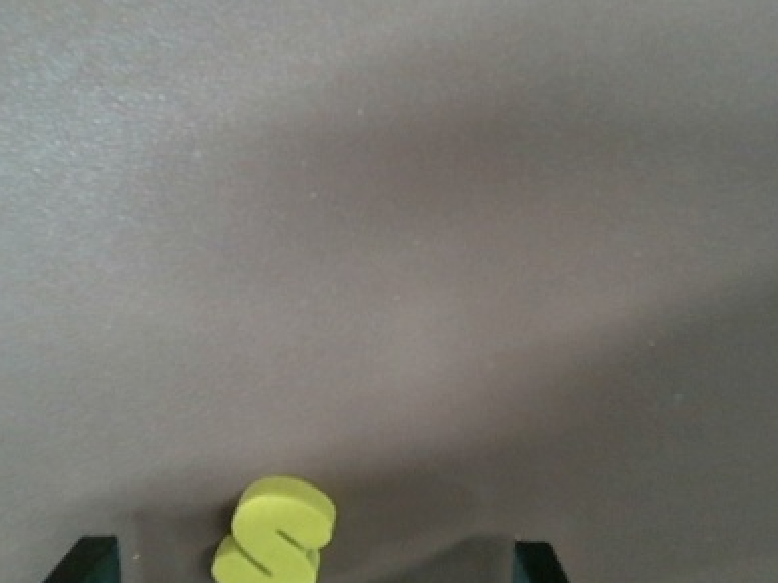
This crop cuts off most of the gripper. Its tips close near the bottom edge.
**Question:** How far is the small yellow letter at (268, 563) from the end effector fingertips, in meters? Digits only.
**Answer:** 0.018

